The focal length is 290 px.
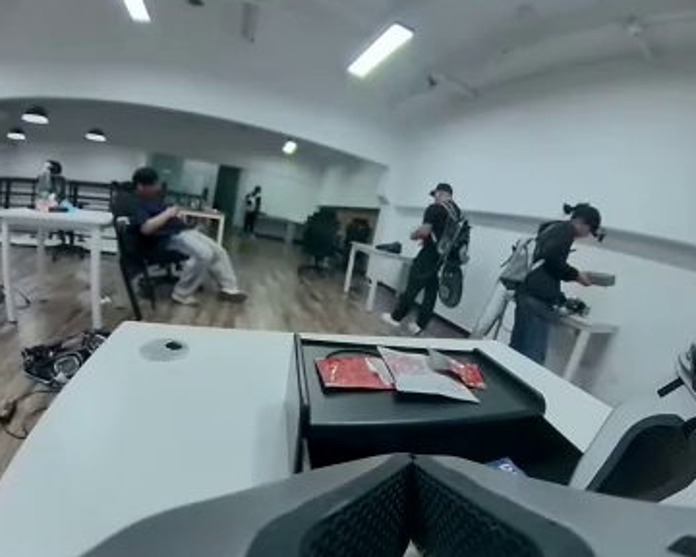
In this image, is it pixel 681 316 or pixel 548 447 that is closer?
pixel 548 447

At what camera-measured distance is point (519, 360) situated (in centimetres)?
55.2

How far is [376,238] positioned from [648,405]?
4885 millimetres

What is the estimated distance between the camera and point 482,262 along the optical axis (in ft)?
9.556

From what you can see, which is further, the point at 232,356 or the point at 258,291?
the point at 258,291

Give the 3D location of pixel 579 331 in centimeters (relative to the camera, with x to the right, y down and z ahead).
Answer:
(146.8, 31.6, 148.6)

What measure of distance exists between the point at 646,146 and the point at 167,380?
2.849 metres

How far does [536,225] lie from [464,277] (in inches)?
40.02

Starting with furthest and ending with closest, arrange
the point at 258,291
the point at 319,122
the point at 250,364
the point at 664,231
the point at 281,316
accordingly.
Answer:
the point at 319,122
the point at 258,291
the point at 281,316
the point at 664,231
the point at 250,364

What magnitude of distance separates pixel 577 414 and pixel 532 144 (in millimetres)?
2943

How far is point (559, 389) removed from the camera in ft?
1.392

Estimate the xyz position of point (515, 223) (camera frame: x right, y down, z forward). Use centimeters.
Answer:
(161.1, -58.1, 256.4)

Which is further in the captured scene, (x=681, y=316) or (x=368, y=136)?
(x=368, y=136)

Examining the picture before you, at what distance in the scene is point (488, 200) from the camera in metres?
2.890

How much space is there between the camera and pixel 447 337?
2887 millimetres

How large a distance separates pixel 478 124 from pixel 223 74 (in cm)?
331.0

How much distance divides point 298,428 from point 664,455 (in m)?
0.234

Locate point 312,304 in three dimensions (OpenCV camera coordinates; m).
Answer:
(-0.399, 0.285, 3.272)

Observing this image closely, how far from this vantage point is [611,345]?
61.84 inches

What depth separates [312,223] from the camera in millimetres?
5039

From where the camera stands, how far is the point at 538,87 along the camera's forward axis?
7.684 ft

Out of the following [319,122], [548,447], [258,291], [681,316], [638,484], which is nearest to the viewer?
[638,484]

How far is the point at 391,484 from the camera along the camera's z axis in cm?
7.9
